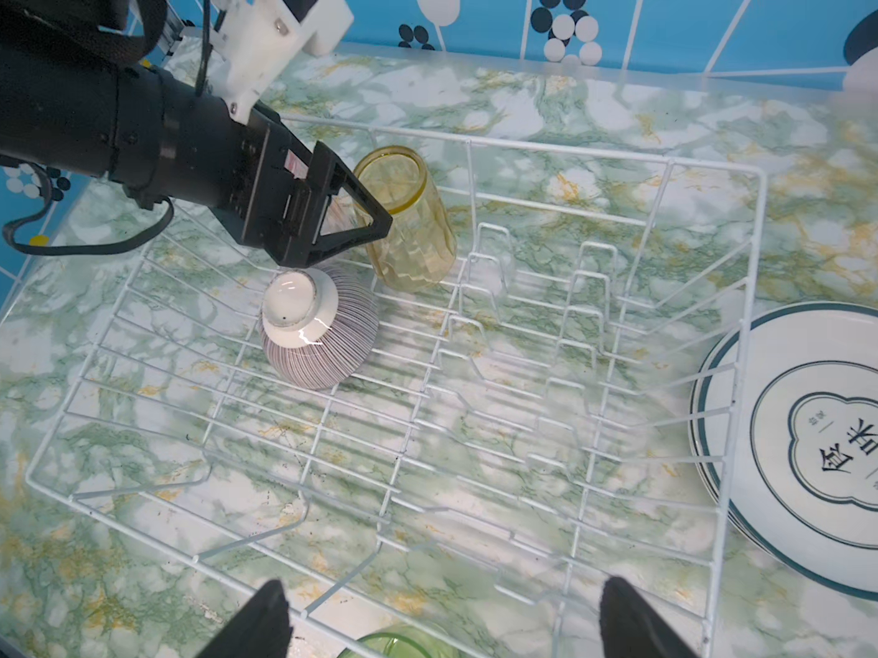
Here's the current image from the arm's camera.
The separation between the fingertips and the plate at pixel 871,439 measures 343 millimeters.
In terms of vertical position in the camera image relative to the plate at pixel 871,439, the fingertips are further down.
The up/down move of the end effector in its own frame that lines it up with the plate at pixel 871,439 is 82 millimeters down.
